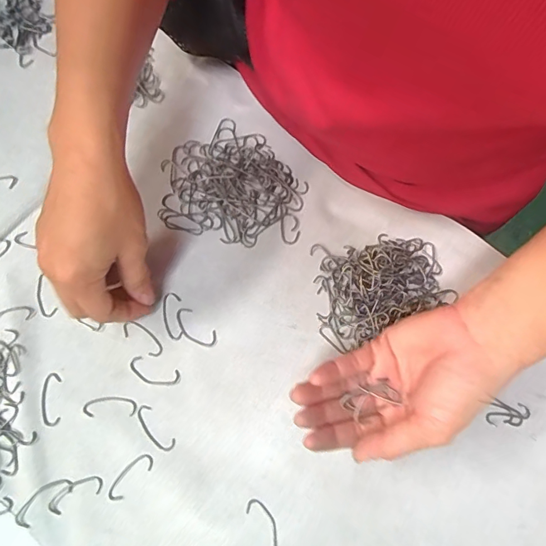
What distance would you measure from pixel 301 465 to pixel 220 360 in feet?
0.313

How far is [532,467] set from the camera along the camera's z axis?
0.308 m

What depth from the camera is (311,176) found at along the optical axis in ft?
1.219

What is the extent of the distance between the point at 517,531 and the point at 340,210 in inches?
10.45

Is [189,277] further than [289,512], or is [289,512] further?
[189,277]

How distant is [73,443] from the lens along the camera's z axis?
309 mm

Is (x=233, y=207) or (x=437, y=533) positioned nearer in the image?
(x=437, y=533)

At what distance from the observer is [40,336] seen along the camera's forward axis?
1.079 feet

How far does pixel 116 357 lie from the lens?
1.071ft

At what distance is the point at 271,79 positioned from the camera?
309mm

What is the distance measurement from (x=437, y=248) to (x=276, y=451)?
0.667 ft

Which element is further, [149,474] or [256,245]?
[256,245]

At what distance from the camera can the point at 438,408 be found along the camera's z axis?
24.4 centimetres

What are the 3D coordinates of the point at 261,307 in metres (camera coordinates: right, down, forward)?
(-0.009, 0.027, 0.338)

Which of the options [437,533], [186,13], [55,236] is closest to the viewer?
[55,236]

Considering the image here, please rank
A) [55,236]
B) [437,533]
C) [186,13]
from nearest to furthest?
[55,236] → [437,533] → [186,13]

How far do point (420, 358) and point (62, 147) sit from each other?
251 mm

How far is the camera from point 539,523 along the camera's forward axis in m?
0.297

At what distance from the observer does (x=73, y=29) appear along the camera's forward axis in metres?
0.253

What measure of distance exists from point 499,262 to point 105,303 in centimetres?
30.0

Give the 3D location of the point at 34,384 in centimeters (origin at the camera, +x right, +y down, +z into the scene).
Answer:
(-17.6, 8.2, 31.7)

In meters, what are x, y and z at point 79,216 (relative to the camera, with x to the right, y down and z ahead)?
(-0.113, -0.033, 0.251)

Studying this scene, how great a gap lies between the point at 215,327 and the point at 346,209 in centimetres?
14.6
